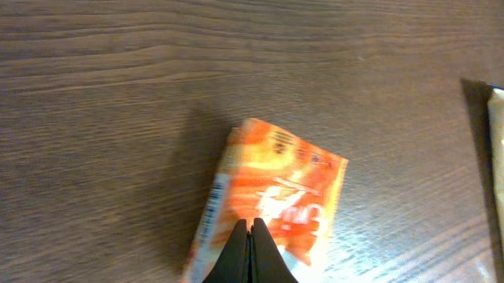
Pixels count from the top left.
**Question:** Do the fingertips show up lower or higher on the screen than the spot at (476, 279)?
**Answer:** higher

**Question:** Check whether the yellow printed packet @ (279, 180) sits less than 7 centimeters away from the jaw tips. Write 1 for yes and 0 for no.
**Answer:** 1

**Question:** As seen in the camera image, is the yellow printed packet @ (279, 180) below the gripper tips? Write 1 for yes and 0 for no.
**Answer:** 0

